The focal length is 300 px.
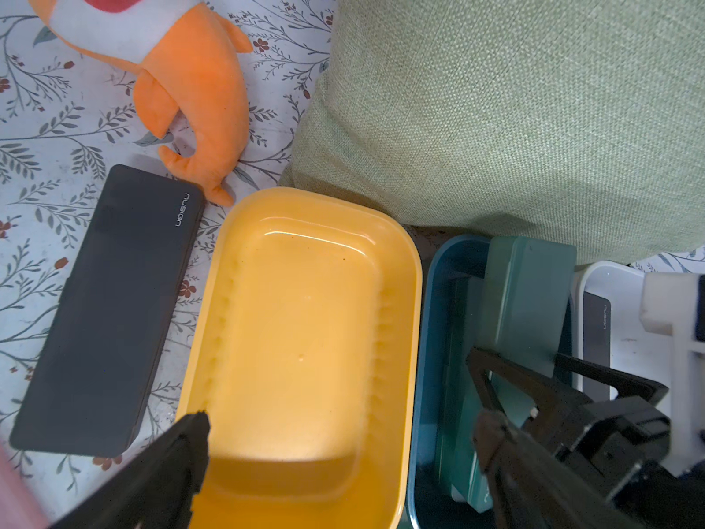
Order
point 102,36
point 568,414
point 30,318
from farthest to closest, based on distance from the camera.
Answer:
point 30,318
point 102,36
point 568,414

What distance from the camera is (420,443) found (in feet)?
0.920

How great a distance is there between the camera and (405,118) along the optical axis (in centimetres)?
19.3

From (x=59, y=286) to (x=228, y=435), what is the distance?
174 mm

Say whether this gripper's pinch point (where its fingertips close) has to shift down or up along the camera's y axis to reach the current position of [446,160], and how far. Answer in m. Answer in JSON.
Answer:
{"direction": "up", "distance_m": 0.117}

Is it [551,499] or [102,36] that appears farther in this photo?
[102,36]

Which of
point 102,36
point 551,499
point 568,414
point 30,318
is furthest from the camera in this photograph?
point 30,318

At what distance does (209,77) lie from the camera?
0.230m

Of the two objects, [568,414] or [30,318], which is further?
[30,318]

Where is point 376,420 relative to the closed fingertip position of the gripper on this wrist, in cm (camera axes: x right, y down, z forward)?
(2.1, 7.9, 16.6)

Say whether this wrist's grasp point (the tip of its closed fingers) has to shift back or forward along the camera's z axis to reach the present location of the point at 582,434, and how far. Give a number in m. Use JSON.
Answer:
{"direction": "forward", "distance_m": 0.052}

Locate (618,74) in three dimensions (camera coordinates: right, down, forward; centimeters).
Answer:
(12.9, -8.6, 14.3)

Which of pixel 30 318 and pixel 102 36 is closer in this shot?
pixel 102 36

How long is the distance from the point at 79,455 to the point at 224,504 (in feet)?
0.376

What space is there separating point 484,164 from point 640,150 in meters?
0.085

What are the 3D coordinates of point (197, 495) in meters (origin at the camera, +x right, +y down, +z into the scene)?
(-0.119, 0.167, 0.228)

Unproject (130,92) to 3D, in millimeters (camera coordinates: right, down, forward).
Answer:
(-200, -146, 264)

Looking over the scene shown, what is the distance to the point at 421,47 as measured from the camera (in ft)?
0.521

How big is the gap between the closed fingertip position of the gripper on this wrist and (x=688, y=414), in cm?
15.5

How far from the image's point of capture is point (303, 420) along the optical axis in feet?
0.853

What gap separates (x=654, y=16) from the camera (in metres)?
0.125

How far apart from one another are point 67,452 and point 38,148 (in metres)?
0.221

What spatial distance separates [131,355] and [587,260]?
41.0 cm

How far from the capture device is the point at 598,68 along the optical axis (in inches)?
5.62

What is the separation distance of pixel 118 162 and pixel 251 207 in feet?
0.446

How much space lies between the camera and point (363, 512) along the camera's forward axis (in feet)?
0.754

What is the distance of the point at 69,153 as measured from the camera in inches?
9.59
